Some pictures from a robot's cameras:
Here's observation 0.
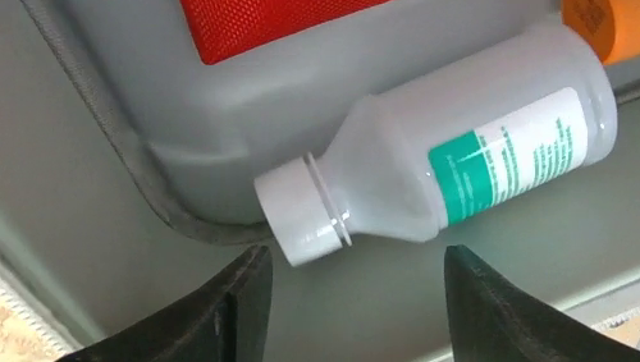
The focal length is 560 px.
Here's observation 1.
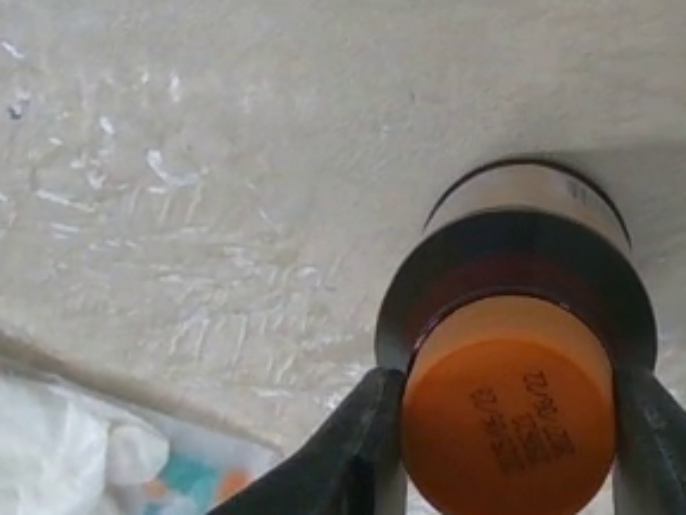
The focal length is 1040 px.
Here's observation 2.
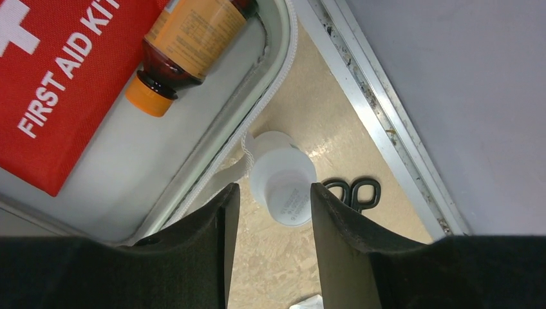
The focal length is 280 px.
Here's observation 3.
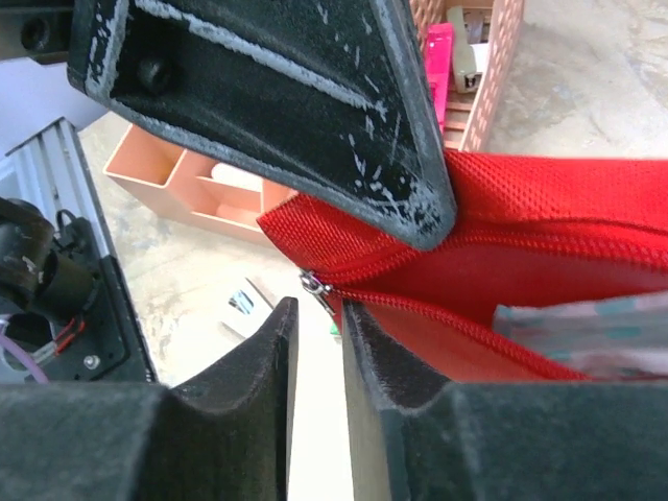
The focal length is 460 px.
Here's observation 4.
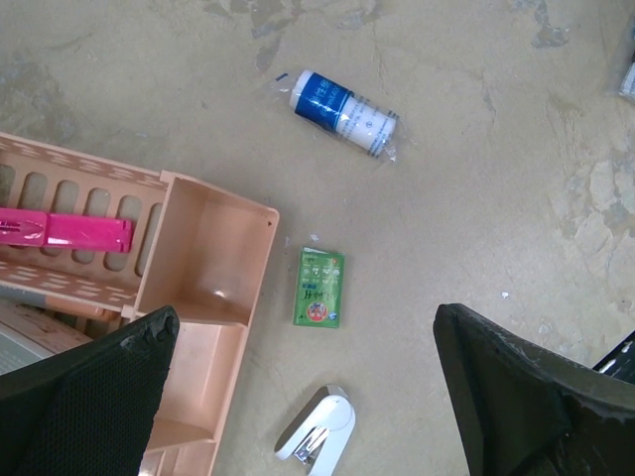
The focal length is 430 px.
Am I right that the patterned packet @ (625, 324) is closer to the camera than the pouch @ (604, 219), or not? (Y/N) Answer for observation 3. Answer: N
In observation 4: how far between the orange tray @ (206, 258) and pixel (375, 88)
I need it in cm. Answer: Straight-line distance, the orange tray @ (206, 258) to pixel (375, 88): 19.3 cm.
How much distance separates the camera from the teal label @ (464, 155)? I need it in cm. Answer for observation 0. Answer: The z-distance from the camera to the teal label @ (464, 155) is 14.7 cm.
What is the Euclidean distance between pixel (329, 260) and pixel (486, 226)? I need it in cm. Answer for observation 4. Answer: A string stretched from pixel (329, 260) to pixel (486, 226) would measure 13.7 cm.
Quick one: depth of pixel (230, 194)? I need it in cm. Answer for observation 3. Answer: Pixel (230, 194) lies at roughly 44.9 cm from the camera.
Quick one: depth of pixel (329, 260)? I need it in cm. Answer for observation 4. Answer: The camera sees pixel (329, 260) at a depth of 32.1 cm.
